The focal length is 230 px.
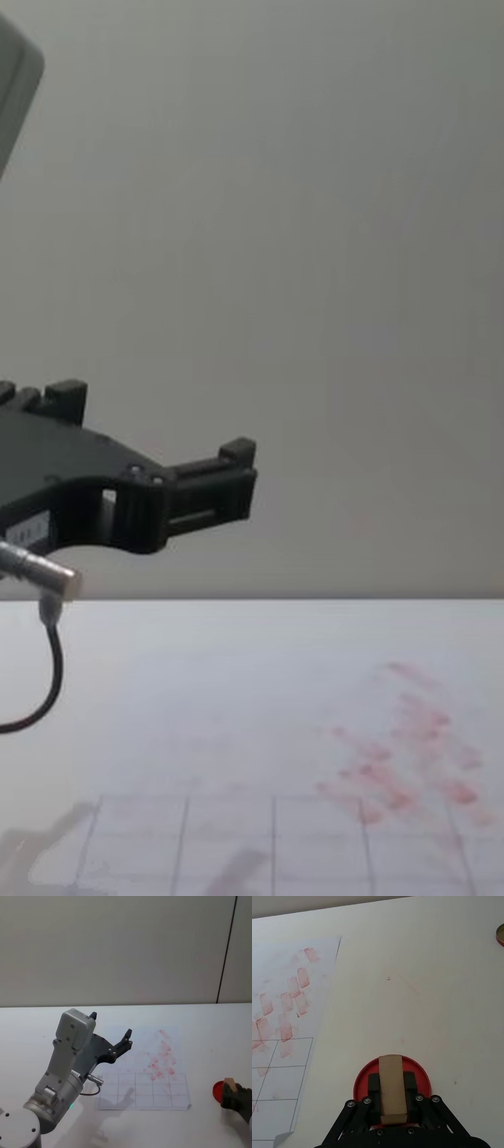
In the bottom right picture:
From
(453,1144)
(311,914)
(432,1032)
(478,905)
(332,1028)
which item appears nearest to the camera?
(453,1144)

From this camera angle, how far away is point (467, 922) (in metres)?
0.315

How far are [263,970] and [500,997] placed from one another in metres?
0.304

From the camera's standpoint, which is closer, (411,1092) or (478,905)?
(411,1092)

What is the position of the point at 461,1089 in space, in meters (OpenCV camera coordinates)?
(0.070, 0.057, 0.190)

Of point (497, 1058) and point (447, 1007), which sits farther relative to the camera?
point (447, 1007)

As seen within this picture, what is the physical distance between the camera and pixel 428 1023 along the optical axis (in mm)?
236

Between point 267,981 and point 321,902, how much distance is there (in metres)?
0.194

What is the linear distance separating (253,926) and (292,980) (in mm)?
178

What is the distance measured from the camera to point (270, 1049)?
248 mm

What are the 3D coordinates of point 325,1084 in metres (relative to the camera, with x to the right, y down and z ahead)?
(-0.049, 0.058, 0.217)

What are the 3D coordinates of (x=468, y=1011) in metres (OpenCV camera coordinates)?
(0.094, -0.011, 0.236)

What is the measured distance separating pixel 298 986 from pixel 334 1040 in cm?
9.9

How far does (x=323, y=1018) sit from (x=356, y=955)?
0.342 ft

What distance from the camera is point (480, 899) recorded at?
340 mm

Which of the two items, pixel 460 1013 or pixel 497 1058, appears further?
pixel 460 1013

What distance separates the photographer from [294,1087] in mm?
219

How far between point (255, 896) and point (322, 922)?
0.478 feet

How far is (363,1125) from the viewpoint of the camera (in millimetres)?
134

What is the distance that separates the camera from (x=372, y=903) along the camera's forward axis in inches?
15.07

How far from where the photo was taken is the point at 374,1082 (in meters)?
0.163

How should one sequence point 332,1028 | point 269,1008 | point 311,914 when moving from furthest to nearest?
point 311,914, point 269,1008, point 332,1028

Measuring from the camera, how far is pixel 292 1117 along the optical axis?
202 millimetres
